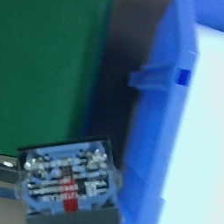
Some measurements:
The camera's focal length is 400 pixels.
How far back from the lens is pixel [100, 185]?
about 15.0 cm
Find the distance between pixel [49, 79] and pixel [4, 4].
about 6.6 cm
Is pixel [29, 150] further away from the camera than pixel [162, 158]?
no
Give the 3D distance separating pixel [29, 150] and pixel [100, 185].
about 3.0 cm
